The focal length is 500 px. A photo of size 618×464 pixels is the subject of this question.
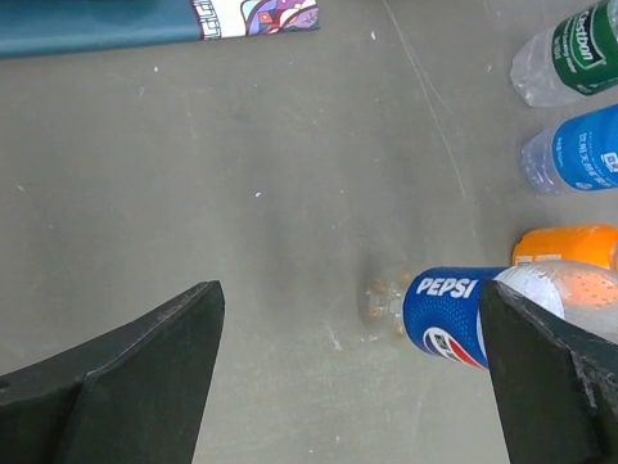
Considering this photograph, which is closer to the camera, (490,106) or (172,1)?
(172,1)

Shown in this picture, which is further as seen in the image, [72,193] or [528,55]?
[528,55]

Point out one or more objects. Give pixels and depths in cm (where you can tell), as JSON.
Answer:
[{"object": "green label", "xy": [609, 39], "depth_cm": 33.5}, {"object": "Pepsi bottle", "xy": [529, 284]}]

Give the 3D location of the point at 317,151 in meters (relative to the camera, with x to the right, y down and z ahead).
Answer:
(0.007, -0.060, 0.373)

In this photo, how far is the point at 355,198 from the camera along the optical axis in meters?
0.38

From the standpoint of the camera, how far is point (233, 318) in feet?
1.14

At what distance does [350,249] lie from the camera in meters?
0.38

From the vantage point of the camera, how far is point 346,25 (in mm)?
388

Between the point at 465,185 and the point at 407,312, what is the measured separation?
0.504 ft

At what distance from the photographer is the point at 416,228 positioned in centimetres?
39.5

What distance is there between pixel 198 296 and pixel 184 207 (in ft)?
0.71

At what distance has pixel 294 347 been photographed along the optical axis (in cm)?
35.8

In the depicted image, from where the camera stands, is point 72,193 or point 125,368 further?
point 72,193

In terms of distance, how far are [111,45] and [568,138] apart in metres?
0.33

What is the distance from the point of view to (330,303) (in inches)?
14.52

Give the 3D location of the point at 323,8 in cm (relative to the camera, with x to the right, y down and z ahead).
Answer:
(1.1, -17.1, 38.2)

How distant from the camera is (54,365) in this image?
90 mm

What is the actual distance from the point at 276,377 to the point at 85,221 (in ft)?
0.53
